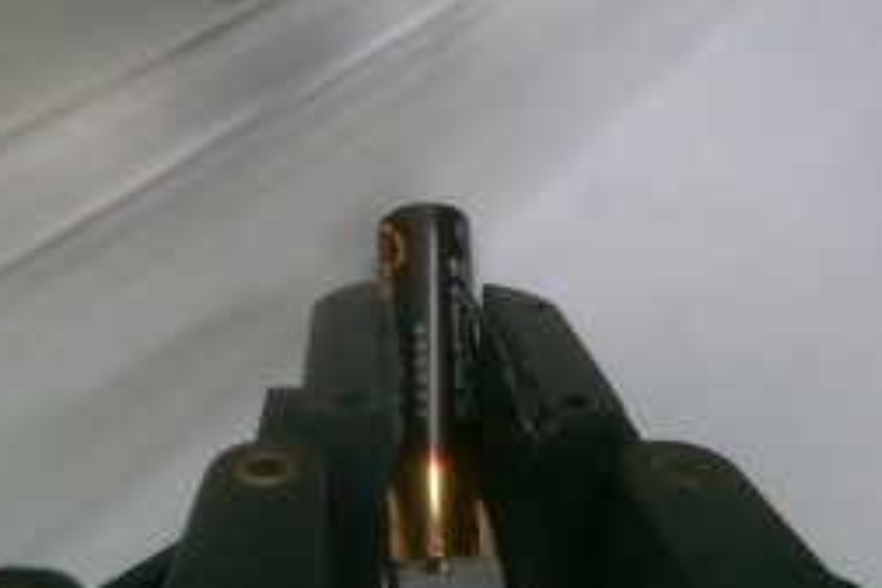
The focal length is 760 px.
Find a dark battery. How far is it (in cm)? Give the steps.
Pixel: (435, 530)
Edges: (424, 204), (441, 568)
Apparent size = √((441 − 424)² + (568 − 204)²) = 364 px
True size ≈ 4.2 cm
Depth = focal length × true size / apparent size = 760 × 4.2 / 364 = 8.8 cm
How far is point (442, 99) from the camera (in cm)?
13.4
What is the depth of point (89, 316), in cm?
10.9
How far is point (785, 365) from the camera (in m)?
0.126
